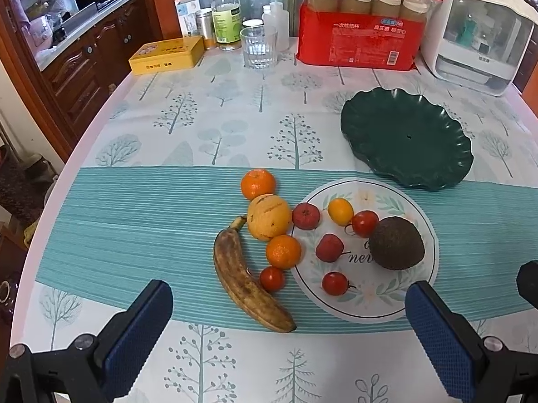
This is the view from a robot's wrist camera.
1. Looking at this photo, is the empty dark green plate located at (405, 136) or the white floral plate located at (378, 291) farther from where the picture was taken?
empty dark green plate
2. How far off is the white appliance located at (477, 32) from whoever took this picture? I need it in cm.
44.5
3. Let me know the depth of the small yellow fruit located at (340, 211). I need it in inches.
13.2
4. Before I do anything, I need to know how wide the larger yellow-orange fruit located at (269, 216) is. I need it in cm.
5.0
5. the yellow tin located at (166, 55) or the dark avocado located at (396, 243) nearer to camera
dark avocado
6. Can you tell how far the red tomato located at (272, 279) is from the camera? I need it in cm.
29.2
